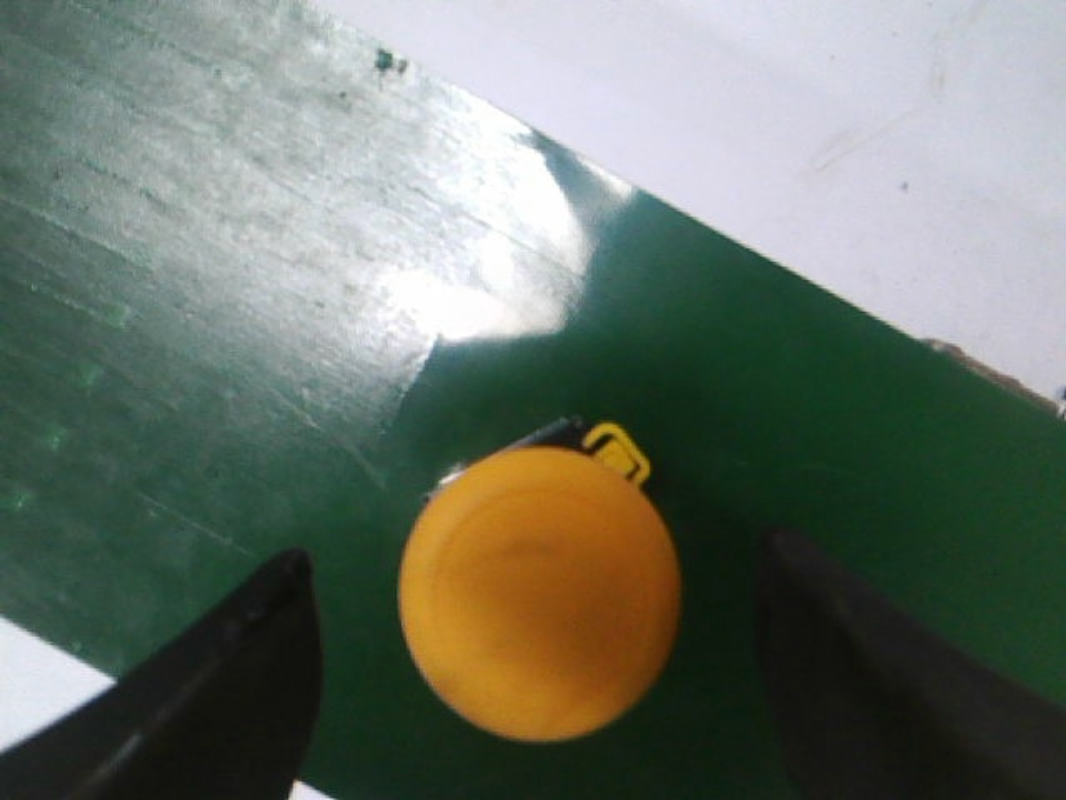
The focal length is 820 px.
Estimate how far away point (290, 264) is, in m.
0.180
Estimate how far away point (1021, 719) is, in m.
0.069
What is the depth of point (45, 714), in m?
0.249
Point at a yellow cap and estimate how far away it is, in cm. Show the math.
Pixel: (542, 575)
Edge pixels: (455, 481), (626, 709)
Span in the image = √((626 − 455)² + (709 − 481)²) = 285 px
True span ≈ 4.0 cm
Distance = focal length × true span / span in the image = 820 × 4.0 / 285 = 11.5 cm
